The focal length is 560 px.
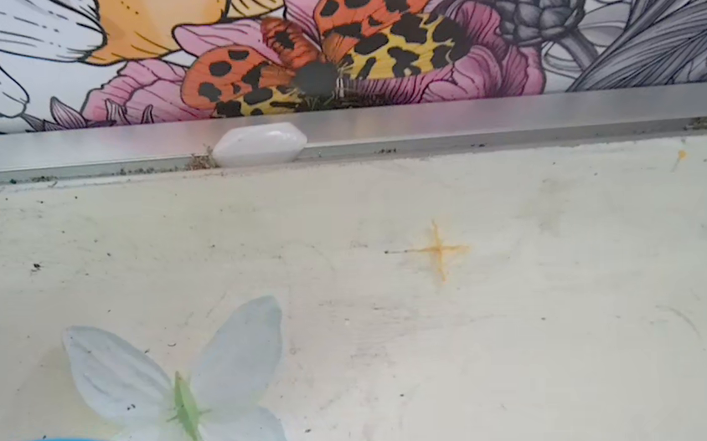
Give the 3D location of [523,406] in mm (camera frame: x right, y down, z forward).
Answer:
(80, 86, 272)

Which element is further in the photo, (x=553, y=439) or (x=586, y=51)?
(x=586, y=51)

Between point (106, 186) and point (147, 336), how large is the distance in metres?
0.080

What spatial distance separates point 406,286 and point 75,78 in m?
0.196

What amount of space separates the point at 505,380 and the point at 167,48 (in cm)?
22.4

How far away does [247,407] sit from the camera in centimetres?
25.1

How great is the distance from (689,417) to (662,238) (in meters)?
0.088

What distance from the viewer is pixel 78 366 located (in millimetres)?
247

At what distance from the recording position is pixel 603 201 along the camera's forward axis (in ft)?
1.069

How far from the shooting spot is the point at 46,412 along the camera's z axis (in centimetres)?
23.6

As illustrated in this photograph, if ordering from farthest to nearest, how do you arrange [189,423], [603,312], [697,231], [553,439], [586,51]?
[586,51] → [697,231] → [603,312] → [553,439] → [189,423]

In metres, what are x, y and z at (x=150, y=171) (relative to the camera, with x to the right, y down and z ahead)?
(-0.110, -0.023, 0.299)

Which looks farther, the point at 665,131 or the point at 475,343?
the point at 665,131

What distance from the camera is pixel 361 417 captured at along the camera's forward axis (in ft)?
0.846

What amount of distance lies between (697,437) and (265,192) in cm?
24.0

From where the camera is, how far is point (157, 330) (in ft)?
0.852

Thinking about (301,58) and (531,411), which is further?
(301,58)

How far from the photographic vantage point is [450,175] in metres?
0.318

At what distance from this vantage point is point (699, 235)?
0.326 metres

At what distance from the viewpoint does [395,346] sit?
27.5 cm

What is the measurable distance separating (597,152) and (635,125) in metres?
0.039

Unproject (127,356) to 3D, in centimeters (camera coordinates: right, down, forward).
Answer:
(-10.9, 6.1, 25.2)

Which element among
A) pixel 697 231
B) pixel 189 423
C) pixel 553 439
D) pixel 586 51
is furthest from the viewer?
pixel 586 51
